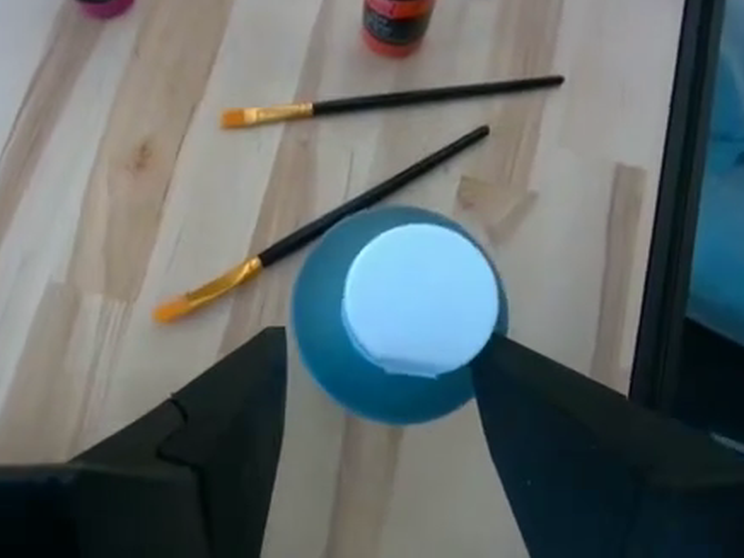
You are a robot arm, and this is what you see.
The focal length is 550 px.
Could a parallel gripper set to 1 cm close around the white cap? Reply YES or NO.
Answer:
NO
Give the depth of the white cap relative to the camera.
Answer:
about 9.9 cm
